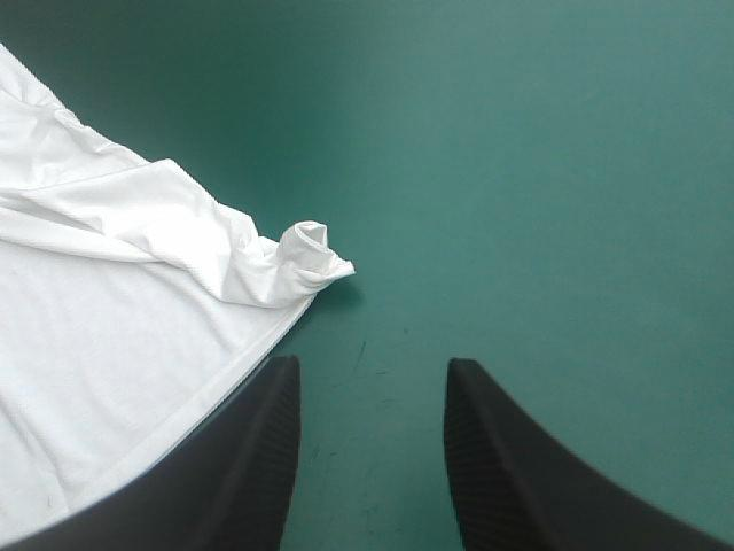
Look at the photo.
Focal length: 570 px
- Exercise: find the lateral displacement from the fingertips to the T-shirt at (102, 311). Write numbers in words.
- Left by nine inches.
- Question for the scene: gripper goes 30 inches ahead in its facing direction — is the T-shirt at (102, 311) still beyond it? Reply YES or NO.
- NO.
